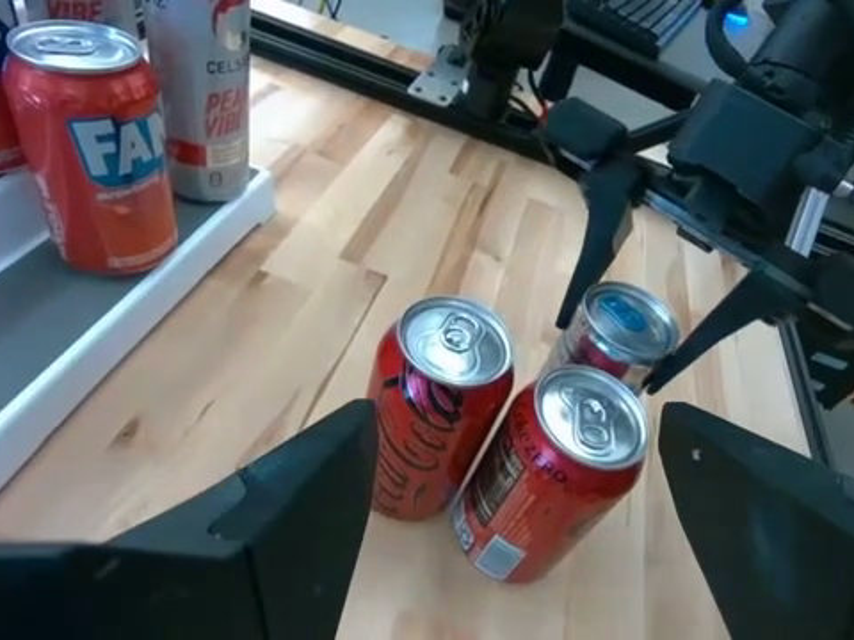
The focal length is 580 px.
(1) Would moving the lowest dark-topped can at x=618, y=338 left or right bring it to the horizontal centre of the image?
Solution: left
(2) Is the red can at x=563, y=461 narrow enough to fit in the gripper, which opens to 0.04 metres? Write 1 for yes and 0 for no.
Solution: 0
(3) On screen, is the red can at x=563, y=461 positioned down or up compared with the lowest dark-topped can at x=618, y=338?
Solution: down
